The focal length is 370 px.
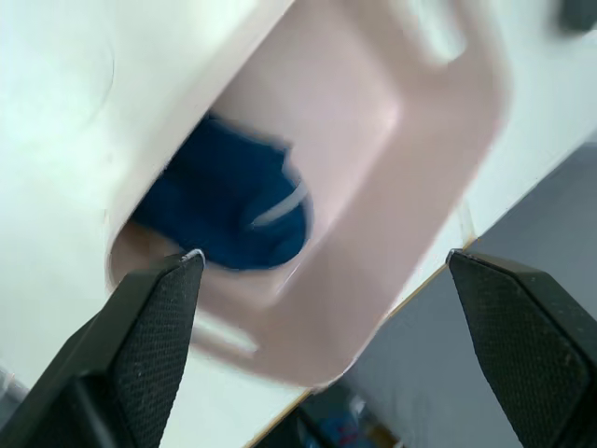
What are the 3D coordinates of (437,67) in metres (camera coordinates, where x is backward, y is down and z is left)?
(-0.251, -0.109, -0.096)

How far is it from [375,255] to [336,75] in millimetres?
136

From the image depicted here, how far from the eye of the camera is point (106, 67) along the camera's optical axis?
0.656 ft

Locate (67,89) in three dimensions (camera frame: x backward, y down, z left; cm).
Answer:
(-19.4, -7.3, 12.6)

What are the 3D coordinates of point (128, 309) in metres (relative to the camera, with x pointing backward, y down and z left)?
(-0.066, 0.015, 0.031)

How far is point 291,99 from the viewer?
25.4 centimetres

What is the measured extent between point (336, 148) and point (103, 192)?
0.551 feet

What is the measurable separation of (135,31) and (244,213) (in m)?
0.120

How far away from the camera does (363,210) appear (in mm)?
293

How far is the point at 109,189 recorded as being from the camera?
8.52 inches

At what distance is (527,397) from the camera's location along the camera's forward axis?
7.0 centimetres

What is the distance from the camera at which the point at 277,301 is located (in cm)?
28.2

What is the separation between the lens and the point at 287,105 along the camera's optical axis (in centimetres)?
25.4

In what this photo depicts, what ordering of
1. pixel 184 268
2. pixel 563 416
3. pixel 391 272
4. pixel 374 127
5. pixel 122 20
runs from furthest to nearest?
1. pixel 374 127
2. pixel 391 272
3. pixel 122 20
4. pixel 184 268
5. pixel 563 416

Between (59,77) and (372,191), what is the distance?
8.69 inches

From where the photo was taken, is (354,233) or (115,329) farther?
(354,233)

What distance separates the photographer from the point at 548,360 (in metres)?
0.065

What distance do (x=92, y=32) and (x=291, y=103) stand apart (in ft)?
0.407

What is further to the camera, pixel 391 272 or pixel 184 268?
pixel 391 272

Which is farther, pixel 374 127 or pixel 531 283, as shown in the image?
pixel 374 127

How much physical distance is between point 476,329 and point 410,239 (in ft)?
0.530

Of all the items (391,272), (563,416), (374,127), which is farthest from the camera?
(374,127)

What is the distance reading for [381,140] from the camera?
0.304 metres
